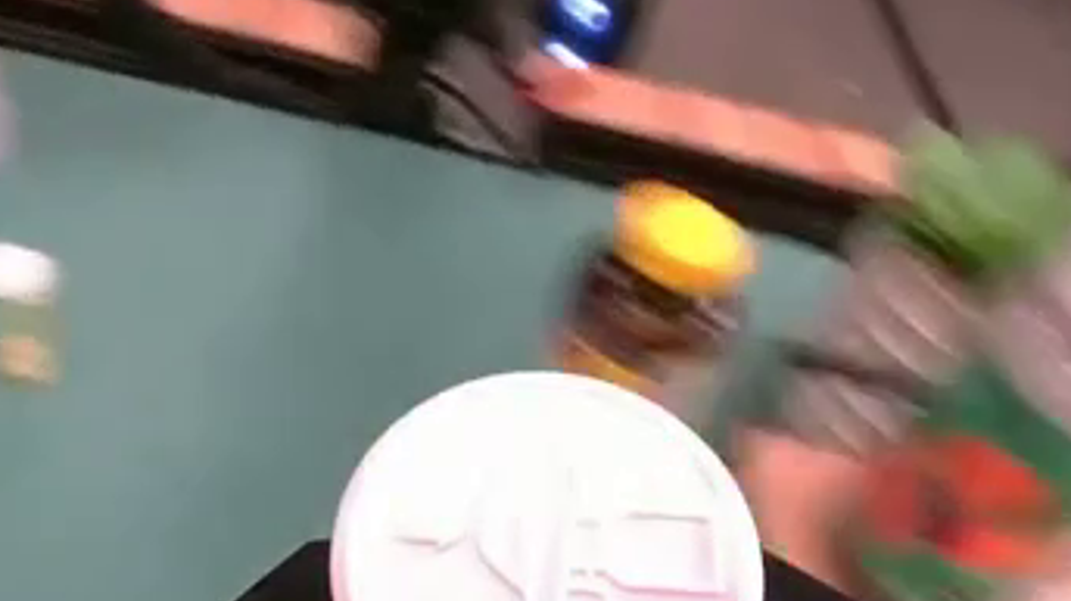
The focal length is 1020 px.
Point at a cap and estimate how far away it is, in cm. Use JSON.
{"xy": [546, 583], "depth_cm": 8.6}
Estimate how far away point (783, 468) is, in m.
0.298
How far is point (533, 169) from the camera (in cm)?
64.0
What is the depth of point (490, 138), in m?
0.629
